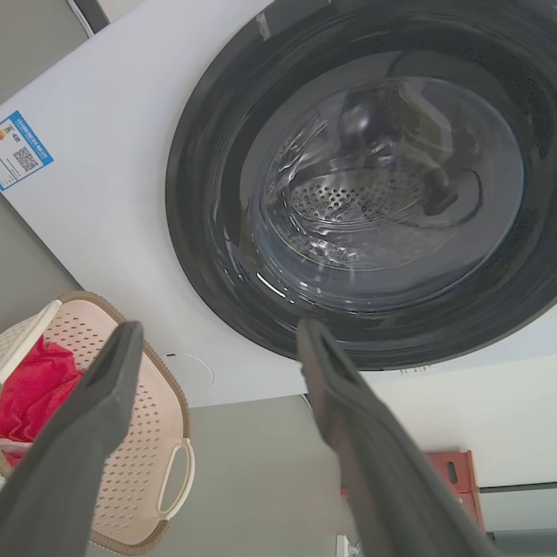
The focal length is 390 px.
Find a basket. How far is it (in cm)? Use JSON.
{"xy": [77, 321], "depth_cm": 53.9}
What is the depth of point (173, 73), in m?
0.43
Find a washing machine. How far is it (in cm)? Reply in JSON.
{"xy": [427, 172], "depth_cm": 47.6}
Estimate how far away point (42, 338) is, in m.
0.55
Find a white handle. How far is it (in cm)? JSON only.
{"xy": [161, 516], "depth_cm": 52.0}
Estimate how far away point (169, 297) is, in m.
0.64
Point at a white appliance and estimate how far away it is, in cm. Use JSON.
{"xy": [84, 128], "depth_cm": 49.2}
